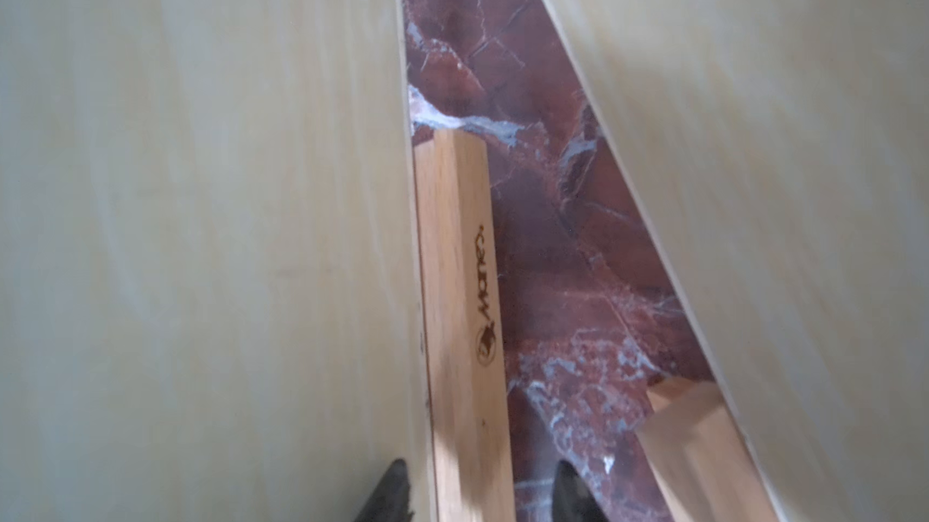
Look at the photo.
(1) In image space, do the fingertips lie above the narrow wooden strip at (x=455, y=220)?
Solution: No.
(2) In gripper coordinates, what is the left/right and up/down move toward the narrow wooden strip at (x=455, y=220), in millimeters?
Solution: Go 7 mm to the left and 53 mm up.
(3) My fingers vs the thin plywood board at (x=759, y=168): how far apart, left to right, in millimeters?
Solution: Roughly 52 mm to the right.
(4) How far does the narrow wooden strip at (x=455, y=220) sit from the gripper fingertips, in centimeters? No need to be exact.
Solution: Close to 6 cm.
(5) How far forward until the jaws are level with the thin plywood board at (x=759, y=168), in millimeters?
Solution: Estimated 7 mm.
